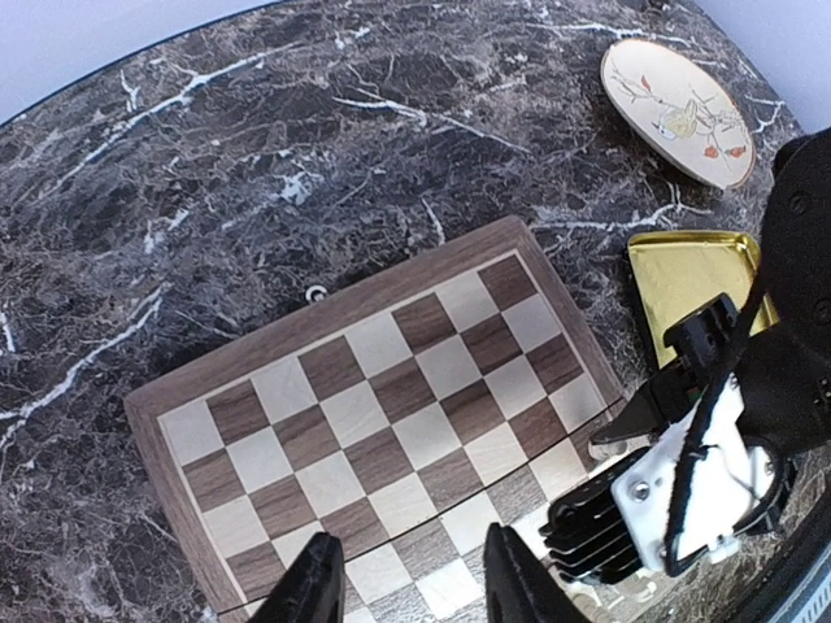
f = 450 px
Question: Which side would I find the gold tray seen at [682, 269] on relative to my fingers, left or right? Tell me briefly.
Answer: I'm going with right.

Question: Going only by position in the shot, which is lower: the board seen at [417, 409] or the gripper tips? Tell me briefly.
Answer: In the shot, the gripper tips appear lower than the board seen at [417, 409].

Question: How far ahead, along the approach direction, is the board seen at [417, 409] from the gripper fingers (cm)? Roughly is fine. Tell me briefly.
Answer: Close to 14 centimetres.

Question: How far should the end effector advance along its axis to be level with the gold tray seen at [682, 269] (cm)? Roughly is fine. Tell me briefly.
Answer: Estimated 25 centimetres.

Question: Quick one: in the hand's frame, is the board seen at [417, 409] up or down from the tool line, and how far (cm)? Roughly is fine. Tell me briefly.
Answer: It's 7 centimetres down in the gripper's frame.

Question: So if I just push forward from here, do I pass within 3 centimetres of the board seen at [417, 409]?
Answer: No

